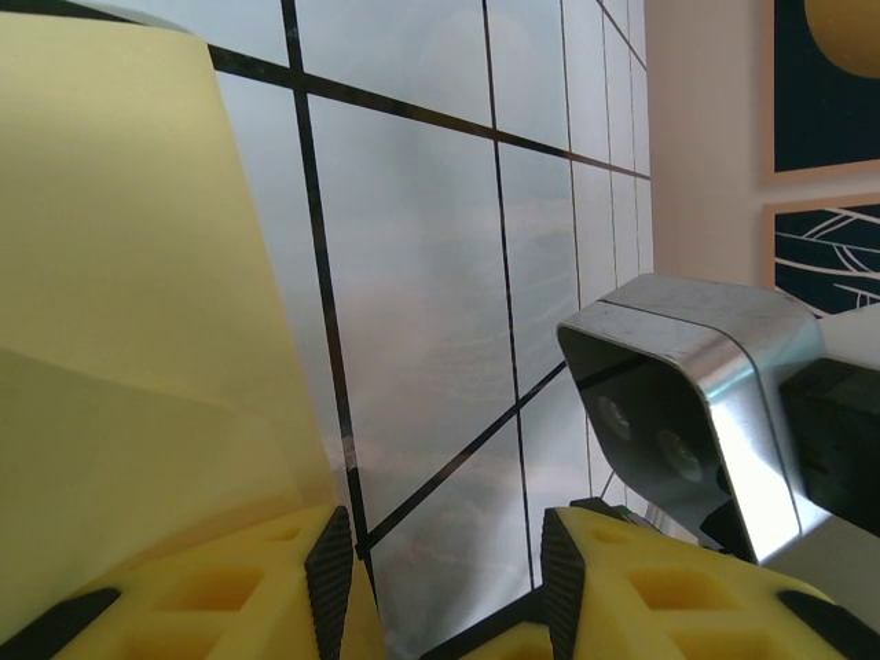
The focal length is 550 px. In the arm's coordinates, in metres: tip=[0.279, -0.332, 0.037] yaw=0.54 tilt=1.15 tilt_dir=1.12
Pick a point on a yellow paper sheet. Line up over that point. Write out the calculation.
Yellow paper sheet: at (157, 409)
Where the gripper would land: (316, 509)
Gap right in the picture ≈ -0.036 m
Gap up in the picture ≈ 0.022 m
Picture right, in the arm's axes = (cos(yaw), sin(yaw)) = (cos(0.54), sin(0.54)) = (0.858, 0.514)
Picture up, in the arm's axes = (-sin(yaw), cos(yaw)) = (-0.514, 0.858)
Move = gap right × picture right + gap up × picture up = -0.036 × (0.858, 0.514) + 0.022 × (-0.514, 0.858) = (-0.042, 0.000) m
New position = tip + move = (0.279, -0.332) + (-0.042, 0.000) = (0.237, -0.332) m
Length of the move = √((-0.042)² + 0.000²) = 0.042 m
Already lined up (within 0.02 m)? 0.042 ≥ 0.02, so no
